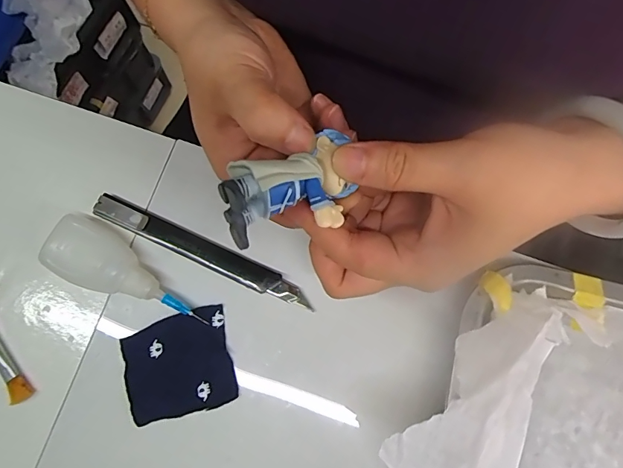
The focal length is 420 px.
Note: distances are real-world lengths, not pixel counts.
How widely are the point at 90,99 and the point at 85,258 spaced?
0.739m

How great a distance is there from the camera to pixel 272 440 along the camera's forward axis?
0.782ft

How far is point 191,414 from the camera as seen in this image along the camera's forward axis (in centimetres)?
23.4

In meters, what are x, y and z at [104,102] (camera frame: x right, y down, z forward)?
(-0.434, -0.275, 0.850)

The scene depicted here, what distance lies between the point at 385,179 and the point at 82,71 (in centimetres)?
82.1

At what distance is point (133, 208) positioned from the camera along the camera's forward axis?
25.5 cm

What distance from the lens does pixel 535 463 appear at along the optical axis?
0.781ft

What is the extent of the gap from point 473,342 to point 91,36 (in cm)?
84.2

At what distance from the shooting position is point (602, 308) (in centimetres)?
23.9

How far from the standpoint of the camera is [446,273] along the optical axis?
0.165 meters

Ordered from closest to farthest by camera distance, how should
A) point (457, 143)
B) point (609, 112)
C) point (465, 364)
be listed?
1. point (457, 143)
2. point (609, 112)
3. point (465, 364)

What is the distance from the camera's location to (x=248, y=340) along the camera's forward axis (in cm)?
24.6

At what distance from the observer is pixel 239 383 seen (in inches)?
9.43

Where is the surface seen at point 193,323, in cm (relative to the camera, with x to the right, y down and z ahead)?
(-7.1, 5.3, 24.6)

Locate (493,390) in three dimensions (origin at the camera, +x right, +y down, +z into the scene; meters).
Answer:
(0.081, 0.070, 0.191)

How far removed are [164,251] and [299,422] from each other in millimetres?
128

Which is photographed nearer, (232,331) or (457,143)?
(457,143)

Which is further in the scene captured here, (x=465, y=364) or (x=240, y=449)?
(x=240, y=449)

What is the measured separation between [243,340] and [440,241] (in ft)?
0.445

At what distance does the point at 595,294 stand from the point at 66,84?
846 millimetres

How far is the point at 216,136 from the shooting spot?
0.612 feet

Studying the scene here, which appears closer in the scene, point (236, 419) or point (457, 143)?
point (457, 143)

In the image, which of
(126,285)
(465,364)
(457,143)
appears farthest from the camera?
(126,285)
